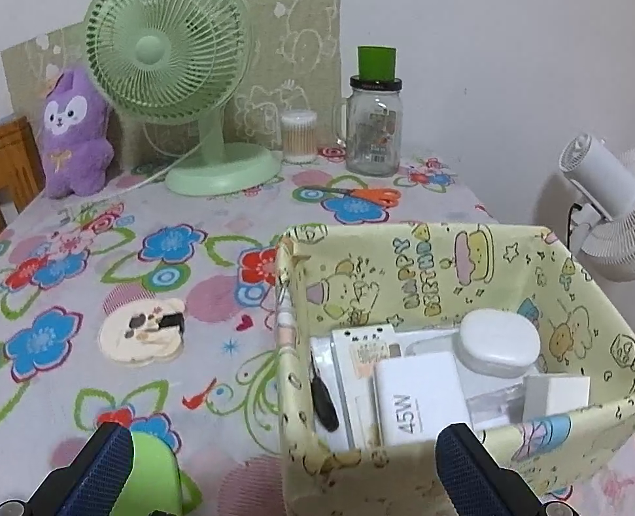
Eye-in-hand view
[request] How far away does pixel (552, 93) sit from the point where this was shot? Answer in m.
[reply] 0.660m
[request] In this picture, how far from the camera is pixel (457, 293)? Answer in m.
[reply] 0.276m
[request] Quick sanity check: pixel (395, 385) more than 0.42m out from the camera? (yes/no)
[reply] no
